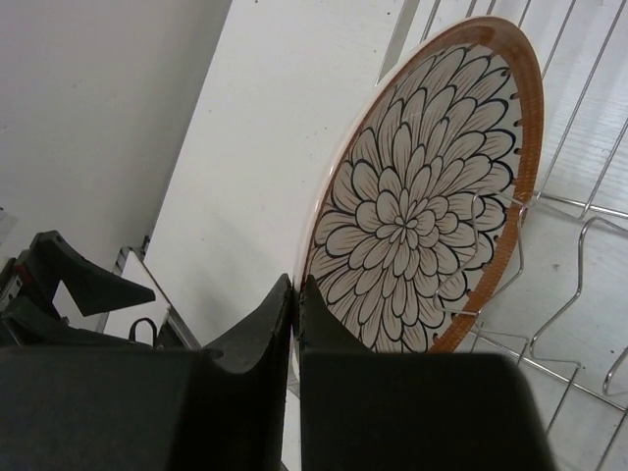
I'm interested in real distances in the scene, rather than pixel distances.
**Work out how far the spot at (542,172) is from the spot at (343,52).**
26.3 cm

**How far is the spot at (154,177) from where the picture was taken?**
76.2 cm

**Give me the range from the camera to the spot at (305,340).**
8.6 cm

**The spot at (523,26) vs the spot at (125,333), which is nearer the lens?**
the spot at (523,26)

